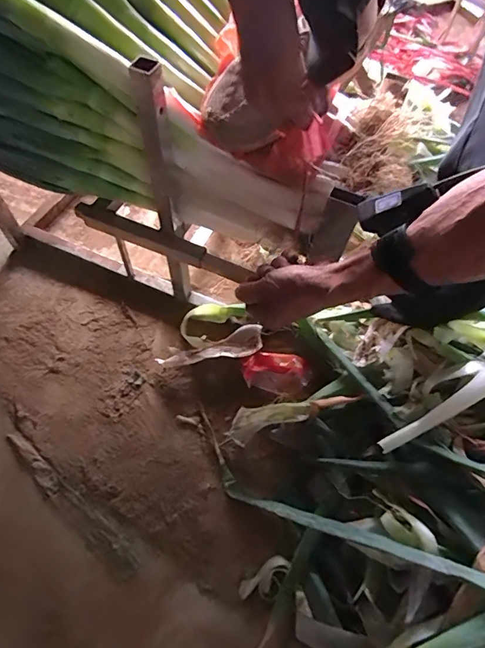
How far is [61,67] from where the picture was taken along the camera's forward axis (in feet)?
1.588

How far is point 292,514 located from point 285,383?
0.677 feet

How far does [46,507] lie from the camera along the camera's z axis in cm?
61.2

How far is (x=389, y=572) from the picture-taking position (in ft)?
1.702

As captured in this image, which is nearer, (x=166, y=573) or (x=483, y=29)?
(x=166, y=573)

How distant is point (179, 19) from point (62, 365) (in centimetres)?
54.9

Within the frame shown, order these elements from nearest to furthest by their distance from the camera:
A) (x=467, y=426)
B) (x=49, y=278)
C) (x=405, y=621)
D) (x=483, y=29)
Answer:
(x=405, y=621) → (x=467, y=426) → (x=49, y=278) → (x=483, y=29)

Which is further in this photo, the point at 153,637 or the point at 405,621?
the point at 153,637

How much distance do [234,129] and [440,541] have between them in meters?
0.541

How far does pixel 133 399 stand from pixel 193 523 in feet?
0.699

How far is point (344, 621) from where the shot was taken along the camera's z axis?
0.518 meters

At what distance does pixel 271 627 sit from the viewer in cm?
51.6

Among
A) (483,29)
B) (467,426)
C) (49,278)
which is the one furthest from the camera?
(483,29)

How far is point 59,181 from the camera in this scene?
64.0cm

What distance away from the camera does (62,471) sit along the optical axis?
0.640 meters

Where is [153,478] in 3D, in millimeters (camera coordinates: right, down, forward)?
(-131, 229, 634)

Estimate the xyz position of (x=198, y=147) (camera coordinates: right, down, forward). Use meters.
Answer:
(-0.053, -0.218, 0.509)

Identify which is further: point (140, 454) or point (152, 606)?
point (140, 454)

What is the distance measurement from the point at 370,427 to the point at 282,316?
0.283 metres

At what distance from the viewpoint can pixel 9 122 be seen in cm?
57.5

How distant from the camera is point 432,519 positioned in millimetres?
518

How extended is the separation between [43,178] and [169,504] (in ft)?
1.729

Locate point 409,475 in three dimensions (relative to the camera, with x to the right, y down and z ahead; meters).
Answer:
(0.227, 0.204, 0.562)
